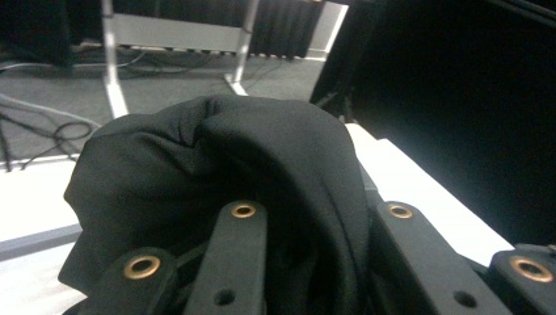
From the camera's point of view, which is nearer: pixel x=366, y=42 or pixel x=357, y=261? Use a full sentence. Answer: In the comparison between pixel x=366, y=42 and pixel x=357, y=261, the closer to the camera is pixel x=357, y=261.
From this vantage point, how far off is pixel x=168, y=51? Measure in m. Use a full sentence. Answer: The estimated depth of pixel x=168, y=51 from the camera is 2.05m.
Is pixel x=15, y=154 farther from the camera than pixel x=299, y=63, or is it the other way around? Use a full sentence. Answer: For pixel x=15, y=154 versus pixel x=299, y=63, the deeper object is pixel x=299, y=63.
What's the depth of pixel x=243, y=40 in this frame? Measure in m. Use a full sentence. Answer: Pixel x=243, y=40 lies at roughly 1.75m from the camera.
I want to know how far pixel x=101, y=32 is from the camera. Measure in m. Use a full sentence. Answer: The camera depth at pixel x=101, y=32 is 1.76m.
